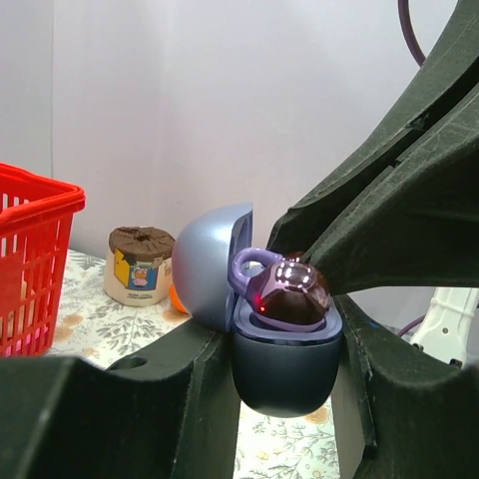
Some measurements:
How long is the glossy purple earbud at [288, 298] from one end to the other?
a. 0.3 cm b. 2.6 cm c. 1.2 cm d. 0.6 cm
b.
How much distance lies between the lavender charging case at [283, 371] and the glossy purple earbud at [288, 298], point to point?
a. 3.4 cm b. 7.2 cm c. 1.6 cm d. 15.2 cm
c.
